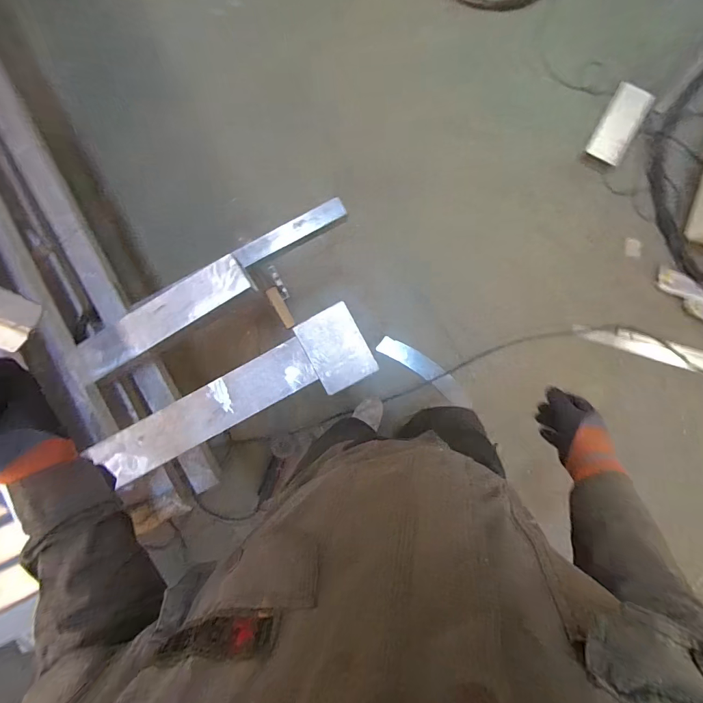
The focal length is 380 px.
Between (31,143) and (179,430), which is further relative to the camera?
(31,143)

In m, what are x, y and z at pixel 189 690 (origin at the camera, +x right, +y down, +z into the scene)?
(-0.089, 0.186, 0.207)

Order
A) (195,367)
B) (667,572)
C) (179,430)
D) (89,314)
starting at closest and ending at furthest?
(667,572) → (179,430) → (89,314) → (195,367)

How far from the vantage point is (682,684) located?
0.208m

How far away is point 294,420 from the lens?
147.2 centimetres

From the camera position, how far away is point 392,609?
0.792 ft

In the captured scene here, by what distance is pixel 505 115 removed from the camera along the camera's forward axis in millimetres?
1450

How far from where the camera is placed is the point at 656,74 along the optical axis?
1.545 metres

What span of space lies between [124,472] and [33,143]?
959mm

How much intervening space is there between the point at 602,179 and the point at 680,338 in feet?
2.194

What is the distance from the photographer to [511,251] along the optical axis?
1.514 meters

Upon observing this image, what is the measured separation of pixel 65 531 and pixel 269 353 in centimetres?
44.3

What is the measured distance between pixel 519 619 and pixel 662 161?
6.347 ft

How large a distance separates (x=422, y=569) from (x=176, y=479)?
0.908 meters

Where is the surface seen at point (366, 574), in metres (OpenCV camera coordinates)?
(0.010, 0.154, 0.265)

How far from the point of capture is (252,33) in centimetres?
148.4

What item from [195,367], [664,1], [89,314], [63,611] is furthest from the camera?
[664,1]

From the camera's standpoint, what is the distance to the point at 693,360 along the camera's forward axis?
147.7 cm

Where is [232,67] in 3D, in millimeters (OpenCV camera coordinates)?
(-471, -1119, 1473)

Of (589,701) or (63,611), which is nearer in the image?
(589,701)

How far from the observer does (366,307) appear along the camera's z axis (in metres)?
1.483

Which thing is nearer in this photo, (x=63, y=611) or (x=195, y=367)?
(x=63, y=611)

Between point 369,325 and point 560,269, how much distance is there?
77.8 cm
